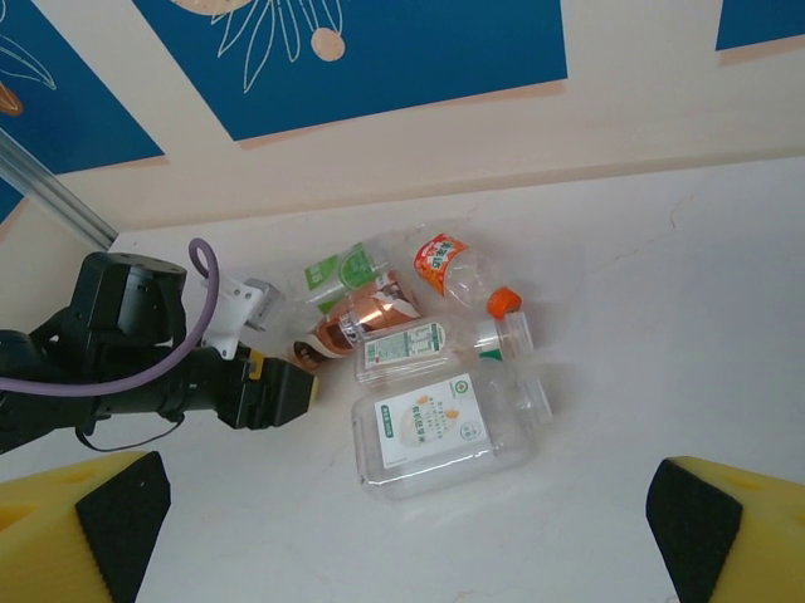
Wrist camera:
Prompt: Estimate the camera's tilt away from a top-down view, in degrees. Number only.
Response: 41

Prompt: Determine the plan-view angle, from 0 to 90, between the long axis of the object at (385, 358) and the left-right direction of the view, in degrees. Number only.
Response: 7

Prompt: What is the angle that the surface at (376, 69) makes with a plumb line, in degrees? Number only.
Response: 1

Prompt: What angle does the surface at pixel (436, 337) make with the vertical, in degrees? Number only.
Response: 85

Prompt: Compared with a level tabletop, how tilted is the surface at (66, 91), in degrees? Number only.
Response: 89

